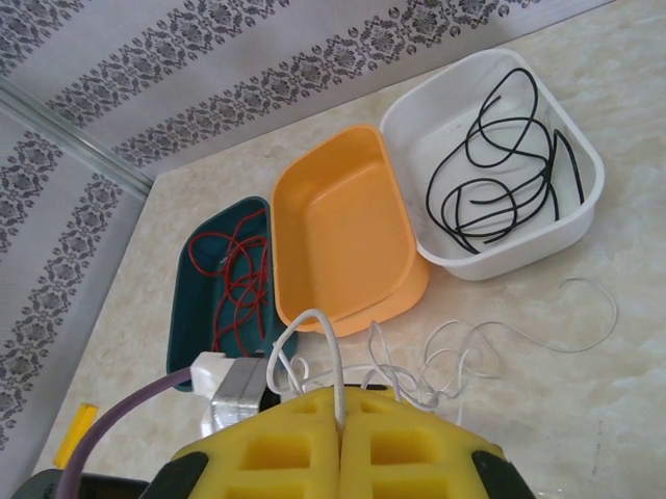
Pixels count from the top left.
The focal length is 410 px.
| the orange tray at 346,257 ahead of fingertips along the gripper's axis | 37.4cm |
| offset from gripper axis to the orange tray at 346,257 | 1.6cm right; 14.6cm down |
